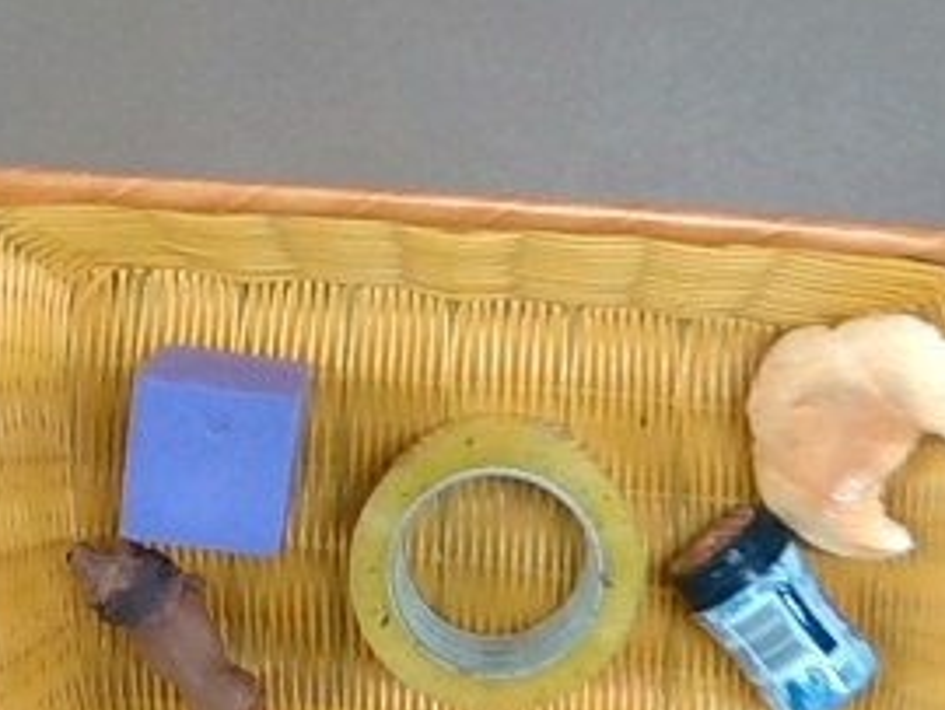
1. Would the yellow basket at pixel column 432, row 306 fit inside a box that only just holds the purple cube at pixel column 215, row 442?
No
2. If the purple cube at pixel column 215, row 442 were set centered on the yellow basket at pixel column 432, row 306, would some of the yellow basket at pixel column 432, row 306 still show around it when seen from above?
Yes
